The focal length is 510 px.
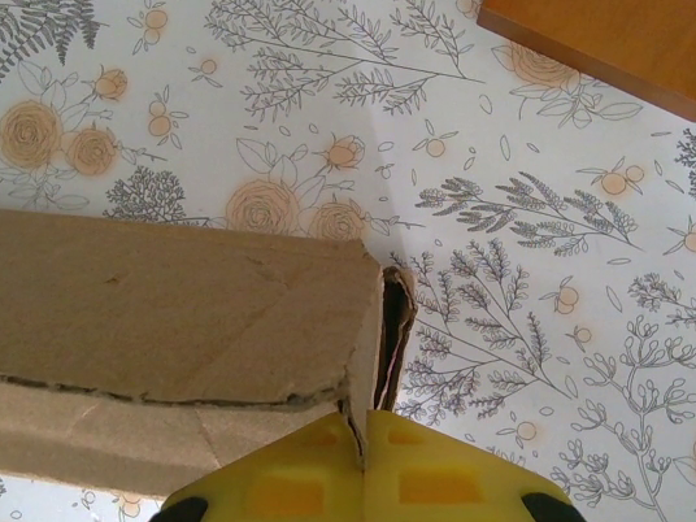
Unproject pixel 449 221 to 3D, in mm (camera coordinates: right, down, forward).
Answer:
(52, -20, 257)

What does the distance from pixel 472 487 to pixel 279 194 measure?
21.7cm

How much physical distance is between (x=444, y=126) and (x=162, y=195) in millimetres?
156

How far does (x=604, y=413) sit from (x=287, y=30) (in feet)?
0.837

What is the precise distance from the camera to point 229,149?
27.4 cm

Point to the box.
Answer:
[146,312]

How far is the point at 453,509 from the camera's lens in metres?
0.063

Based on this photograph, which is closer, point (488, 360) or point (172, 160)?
point (488, 360)

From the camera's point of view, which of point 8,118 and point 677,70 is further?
point 8,118

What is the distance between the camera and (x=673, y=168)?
0.242 metres

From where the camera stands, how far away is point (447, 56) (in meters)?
0.259

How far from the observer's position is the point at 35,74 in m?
0.291

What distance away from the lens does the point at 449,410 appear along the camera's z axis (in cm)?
25.5

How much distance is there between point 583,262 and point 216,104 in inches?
8.23

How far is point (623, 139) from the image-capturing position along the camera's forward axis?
24.6 centimetres

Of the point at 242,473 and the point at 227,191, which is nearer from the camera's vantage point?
the point at 242,473

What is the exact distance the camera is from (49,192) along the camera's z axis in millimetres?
288

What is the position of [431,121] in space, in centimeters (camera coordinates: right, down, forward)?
(4.3, -7.2, 25.9)
